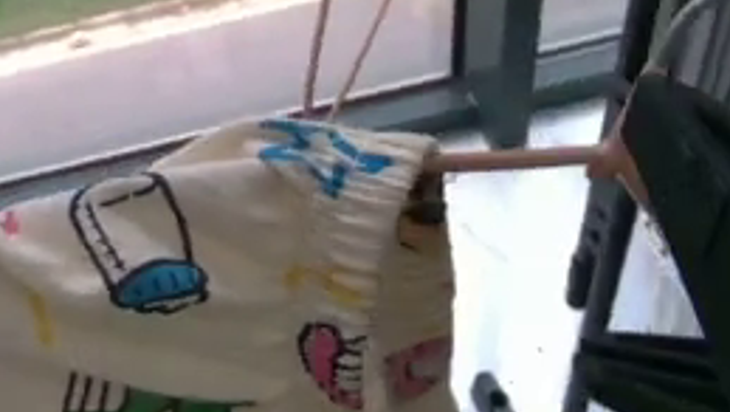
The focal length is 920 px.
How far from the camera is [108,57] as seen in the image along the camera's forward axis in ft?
4.855

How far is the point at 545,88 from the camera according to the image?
1.781 m

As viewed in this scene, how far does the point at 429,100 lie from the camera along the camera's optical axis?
1740 mm

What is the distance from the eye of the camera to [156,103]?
158.2cm

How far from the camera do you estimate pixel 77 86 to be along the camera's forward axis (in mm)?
1498

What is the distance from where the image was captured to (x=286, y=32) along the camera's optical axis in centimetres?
158.2

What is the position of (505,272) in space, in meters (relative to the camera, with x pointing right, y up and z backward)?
(0.210, -0.103, -1.537)

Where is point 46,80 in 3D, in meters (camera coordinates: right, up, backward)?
(-0.536, 0.208, -1.466)

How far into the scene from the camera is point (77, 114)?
154.0 centimetres

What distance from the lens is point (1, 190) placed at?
154.2 centimetres

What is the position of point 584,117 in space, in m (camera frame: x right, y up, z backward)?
(0.388, 0.166, -1.779)

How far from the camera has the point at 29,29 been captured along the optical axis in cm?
138.8
